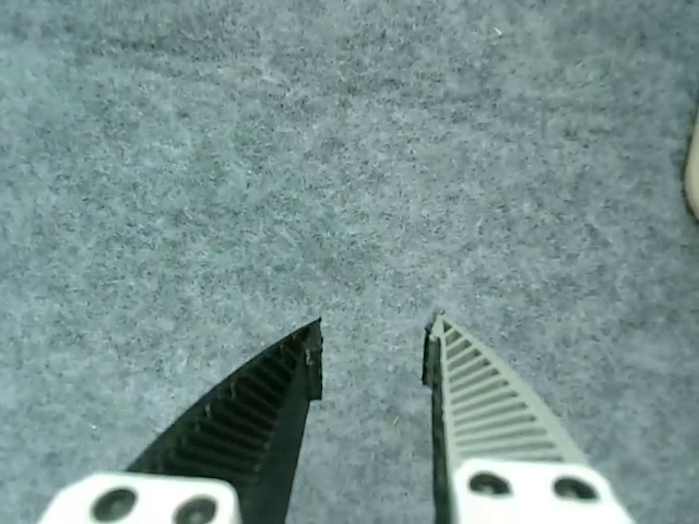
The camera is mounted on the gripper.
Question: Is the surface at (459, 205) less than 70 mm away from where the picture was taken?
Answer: no

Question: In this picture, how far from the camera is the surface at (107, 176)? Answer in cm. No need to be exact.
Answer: around 15 cm

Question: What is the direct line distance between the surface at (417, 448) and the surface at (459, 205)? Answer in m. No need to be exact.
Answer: around 0.07 m

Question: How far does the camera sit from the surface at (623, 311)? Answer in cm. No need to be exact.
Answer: around 14 cm

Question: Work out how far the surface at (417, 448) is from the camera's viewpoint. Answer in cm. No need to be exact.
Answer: around 15 cm

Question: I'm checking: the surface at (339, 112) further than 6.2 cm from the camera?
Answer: yes

